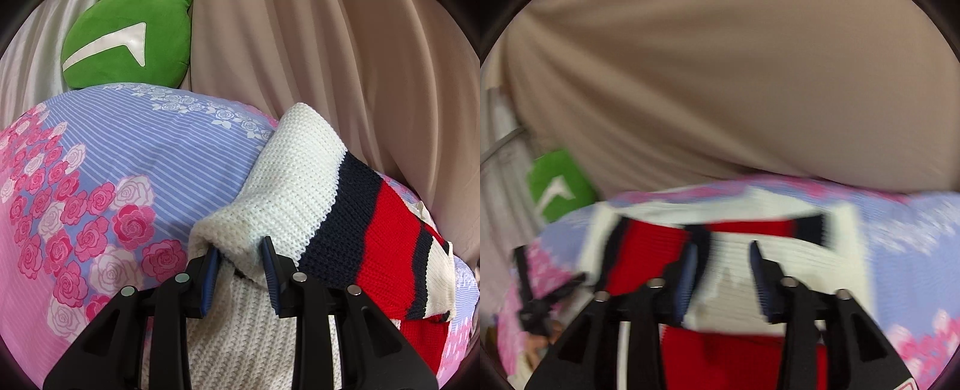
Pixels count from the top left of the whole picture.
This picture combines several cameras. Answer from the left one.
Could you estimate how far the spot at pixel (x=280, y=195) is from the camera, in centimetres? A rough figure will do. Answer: 12 centimetres.
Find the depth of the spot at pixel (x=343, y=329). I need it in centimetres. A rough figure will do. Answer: 5 centimetres.
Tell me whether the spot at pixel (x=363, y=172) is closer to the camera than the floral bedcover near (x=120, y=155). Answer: No.
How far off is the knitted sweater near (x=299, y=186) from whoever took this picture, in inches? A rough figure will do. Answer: 5 inches.
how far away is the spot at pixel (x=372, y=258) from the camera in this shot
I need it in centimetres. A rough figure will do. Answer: 12 centimetres.
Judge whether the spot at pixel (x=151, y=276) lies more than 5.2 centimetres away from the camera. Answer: Yes.
